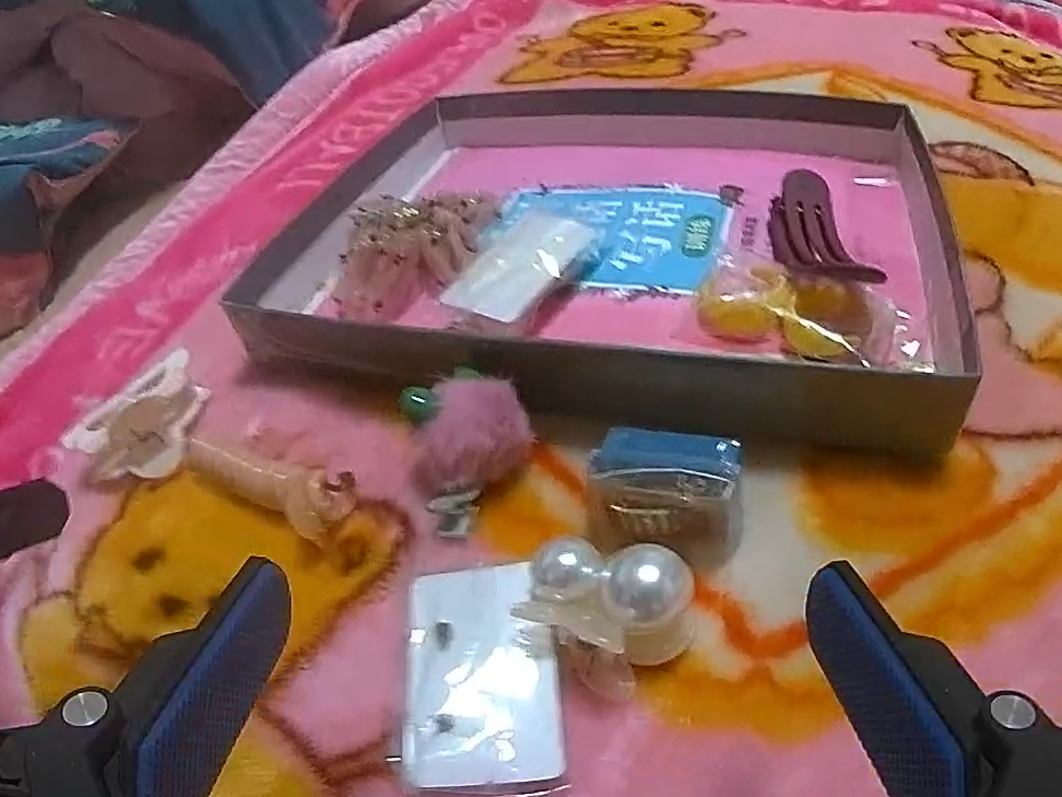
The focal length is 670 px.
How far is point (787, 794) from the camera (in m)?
0.138
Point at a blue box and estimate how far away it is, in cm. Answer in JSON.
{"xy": [664, 483], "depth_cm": 18.7}
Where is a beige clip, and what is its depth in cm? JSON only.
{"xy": [276, 489], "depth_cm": 22.6}
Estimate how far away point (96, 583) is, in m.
0.217
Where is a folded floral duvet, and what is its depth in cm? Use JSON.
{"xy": [63, 84], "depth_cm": 51.4}
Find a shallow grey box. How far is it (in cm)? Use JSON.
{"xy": [610, 379], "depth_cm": 22.1}
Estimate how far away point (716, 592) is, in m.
0.185
